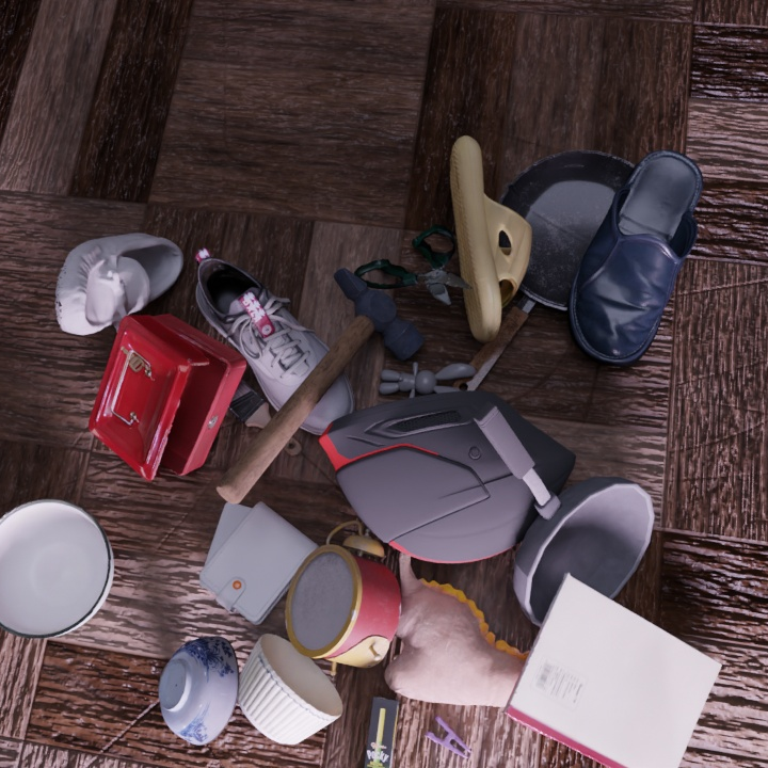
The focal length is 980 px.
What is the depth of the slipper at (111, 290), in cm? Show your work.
Edge pixels: (57, 322), (180, 248)
True span across the view: about 16.5 cm
Span in the image = sqrt((180 - 57)^2 + (322 - 248)^2) = 144 px
Depth = focal length * true span / span in the image = 980 * 16.5 / 144 = 112.3 cm
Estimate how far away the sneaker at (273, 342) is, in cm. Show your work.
Edge pixels: (200, 249), (330, 424)
True span across the view: about 25.2 cm
Span in the image = sqrt((330 - 200)^2 + (424 - 249)^2) = 218 px
Depth = focal length * true span / span in the image = 980 * 25.2 / 218 = 113.3 cm
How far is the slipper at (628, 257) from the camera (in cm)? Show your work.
Edge pixels: (682, 154), (595, 359)
True span across the view: about 25.0 cm
Span in the image = sqrt((682 - 595)^2 + (359 - 154)^2) = 223 px
Depth = focal length * true span / span in the image = 980 * 25.0 / 223 = 109.9 cm
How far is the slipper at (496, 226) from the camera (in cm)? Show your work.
Edge pixels: (463, 135), (492, 340)
True span across the view: about 23.8 cm
Span in the image = sqrt((492 - 463)^2 + (340 - 135)^2) = 207 px
Depth = focal length * true span / span in the image = 980 * 23.8 / 207 = 112.7 cm
